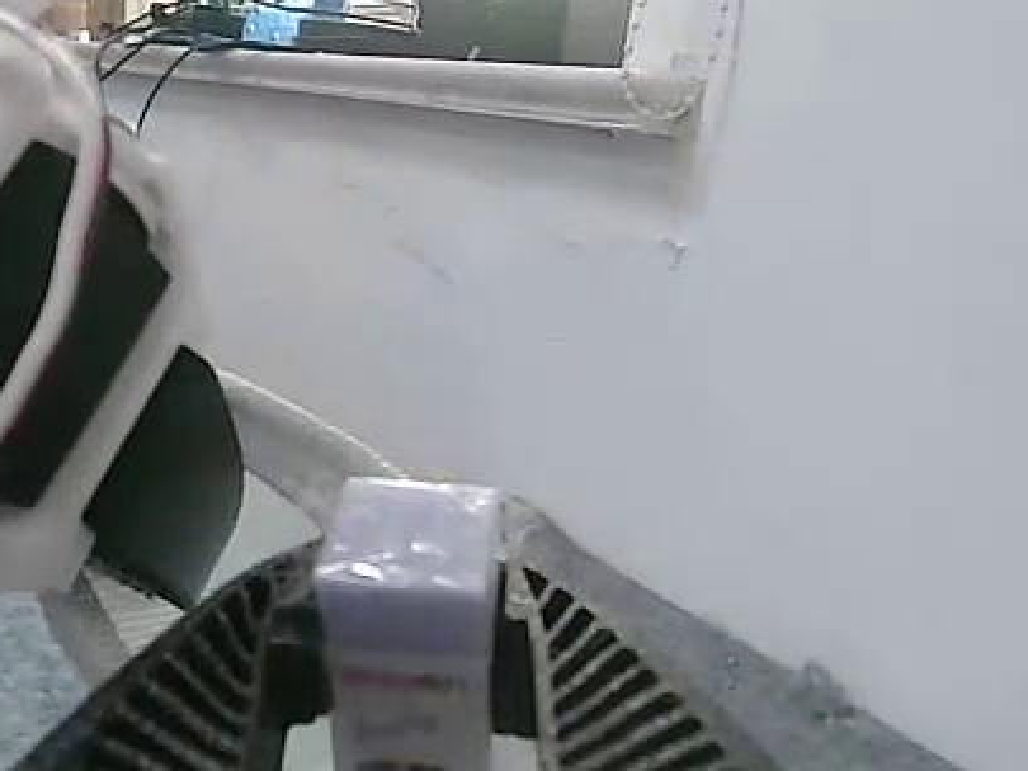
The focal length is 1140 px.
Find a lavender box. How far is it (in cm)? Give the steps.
Position in the image: (407, 729)
Edge pixels: (327, 676), (492, 686)
Size in pixels = √((492 − 327)² + (686 − 676)²) = 165 px
True size ≈ 1.8 cm
Depth = focal length × true size ÷ size in pixels = 1140 × 1.8 ÷ 165 = 12.4 cm
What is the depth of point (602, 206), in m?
0.664
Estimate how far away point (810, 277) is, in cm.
54.8
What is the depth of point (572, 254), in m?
0.687
